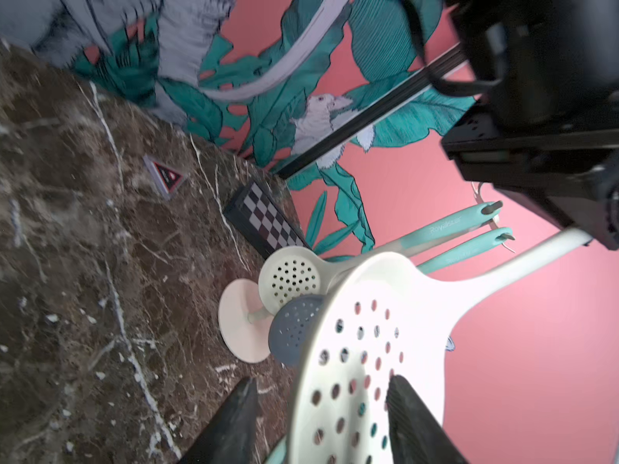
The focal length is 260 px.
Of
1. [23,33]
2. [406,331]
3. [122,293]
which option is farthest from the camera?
[23,33]

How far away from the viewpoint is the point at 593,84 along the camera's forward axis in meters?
0.090

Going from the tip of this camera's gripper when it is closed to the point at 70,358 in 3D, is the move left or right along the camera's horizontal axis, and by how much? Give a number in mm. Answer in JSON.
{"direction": "left", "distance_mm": 233}

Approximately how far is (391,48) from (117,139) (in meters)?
0.562

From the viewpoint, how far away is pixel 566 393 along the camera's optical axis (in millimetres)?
517

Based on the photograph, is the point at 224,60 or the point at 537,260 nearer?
the point at 537,260

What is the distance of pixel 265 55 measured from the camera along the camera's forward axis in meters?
0.501

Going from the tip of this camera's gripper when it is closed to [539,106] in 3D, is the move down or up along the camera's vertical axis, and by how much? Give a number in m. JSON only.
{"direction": "up", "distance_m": 0.100}

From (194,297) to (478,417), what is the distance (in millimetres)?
677

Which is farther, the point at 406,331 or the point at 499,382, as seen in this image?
the point at 499,382

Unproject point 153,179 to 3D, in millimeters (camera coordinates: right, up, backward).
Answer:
(-243, 76, -419)

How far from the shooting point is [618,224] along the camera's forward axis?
116 millimetres

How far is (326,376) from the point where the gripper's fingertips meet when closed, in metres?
0.004

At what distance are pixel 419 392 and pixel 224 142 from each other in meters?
0.671

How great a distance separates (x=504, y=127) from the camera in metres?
0.121

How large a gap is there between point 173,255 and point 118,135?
0.182 metres

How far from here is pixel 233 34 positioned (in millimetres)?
449

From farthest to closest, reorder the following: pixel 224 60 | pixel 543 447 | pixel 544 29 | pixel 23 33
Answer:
pixel 543 447
pixel 224 60
pixel 23 33
pixel 544 29

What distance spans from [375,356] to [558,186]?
4.28 inches

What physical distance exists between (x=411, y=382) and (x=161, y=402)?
30.2 cm

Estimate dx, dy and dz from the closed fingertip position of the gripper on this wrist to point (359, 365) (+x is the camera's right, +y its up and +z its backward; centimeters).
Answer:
(1.7, 0.0, -1.4)

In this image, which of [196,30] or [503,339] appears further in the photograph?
[503,339]

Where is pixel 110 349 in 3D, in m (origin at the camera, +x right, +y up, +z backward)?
(-0.212, -0.117, -0.284)

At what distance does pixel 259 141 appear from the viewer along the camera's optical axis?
0.715 metres

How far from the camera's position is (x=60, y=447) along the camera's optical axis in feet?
0.747

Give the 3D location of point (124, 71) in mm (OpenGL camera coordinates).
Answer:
(-304, 247, -448)

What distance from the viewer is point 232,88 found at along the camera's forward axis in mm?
542
